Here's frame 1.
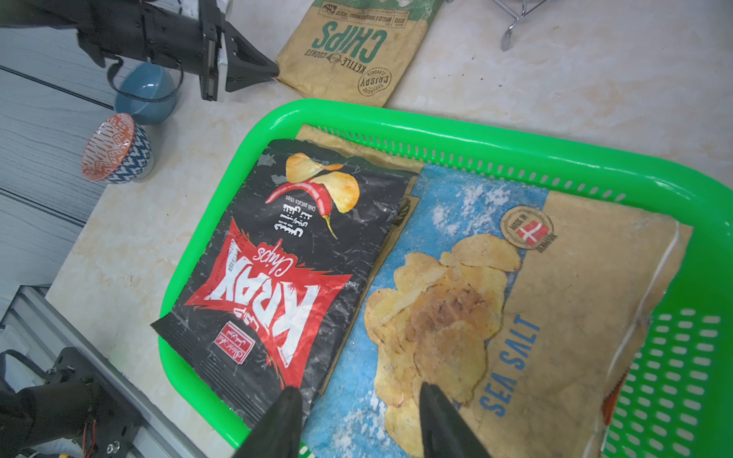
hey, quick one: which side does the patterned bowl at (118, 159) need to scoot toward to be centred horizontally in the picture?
Right.
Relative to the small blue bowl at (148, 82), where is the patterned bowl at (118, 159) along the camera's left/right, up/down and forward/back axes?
0.004 m left, 0.151 m down, 0.056 m back.
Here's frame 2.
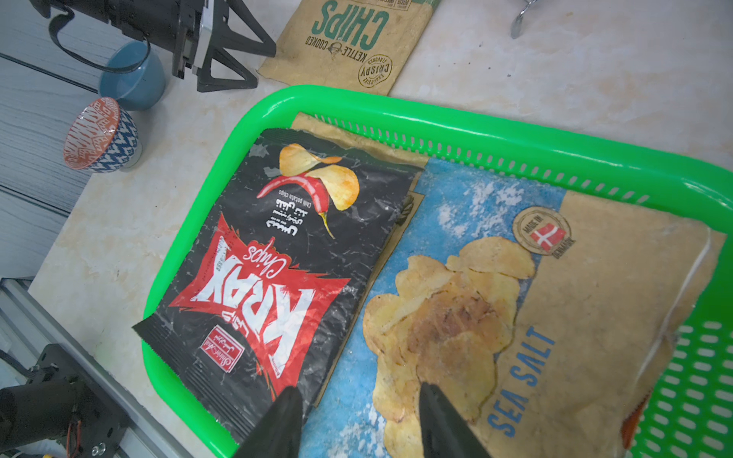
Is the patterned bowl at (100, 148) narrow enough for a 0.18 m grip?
Yes.
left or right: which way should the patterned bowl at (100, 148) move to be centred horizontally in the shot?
Right.
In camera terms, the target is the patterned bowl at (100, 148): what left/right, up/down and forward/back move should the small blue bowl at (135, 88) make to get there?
0.049 m left, 0.091 m down, 0.007 m back.
